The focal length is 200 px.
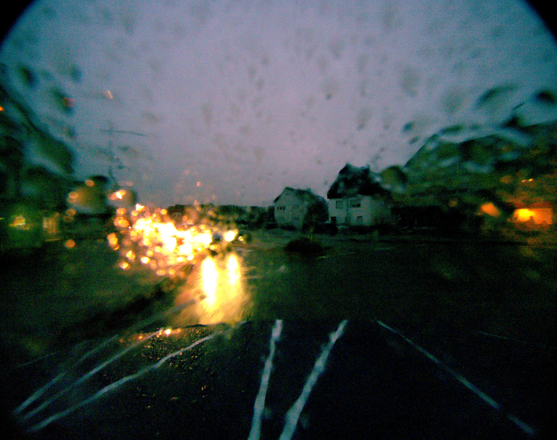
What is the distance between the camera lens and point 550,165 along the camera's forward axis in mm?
18137

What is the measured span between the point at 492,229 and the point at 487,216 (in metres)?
1.49

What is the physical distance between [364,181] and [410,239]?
23.2m

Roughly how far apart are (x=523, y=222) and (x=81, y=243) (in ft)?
135

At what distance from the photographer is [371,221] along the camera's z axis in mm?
33670

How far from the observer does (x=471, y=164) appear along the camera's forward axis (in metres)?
22.6

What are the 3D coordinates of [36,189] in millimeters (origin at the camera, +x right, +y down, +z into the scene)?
(-19923, -2652, 16058)

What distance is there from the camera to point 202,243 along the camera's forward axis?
34.8ft

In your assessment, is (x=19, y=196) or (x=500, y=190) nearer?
(x=19, y=196)

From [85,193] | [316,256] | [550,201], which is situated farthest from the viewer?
[85,193]

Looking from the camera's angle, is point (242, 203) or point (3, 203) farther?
point (242, 203)

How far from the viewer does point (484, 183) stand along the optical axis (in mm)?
21850

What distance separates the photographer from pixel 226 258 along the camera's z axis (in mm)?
9179

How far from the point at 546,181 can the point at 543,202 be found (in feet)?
6.93

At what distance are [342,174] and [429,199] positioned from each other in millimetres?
15217

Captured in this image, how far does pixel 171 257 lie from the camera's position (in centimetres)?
1019

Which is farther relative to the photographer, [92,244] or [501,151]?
[501,151]

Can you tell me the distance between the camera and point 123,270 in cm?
701

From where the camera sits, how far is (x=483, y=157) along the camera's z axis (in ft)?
70.2

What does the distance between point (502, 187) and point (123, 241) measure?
127 ft

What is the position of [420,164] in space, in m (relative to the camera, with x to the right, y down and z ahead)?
(19.18, -7.85, 26.59)

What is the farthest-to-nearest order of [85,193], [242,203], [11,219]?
1. [85,193]
2. [242,203]
3. [11,219]

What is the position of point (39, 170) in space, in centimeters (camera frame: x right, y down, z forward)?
(-2053, -438, 1675)
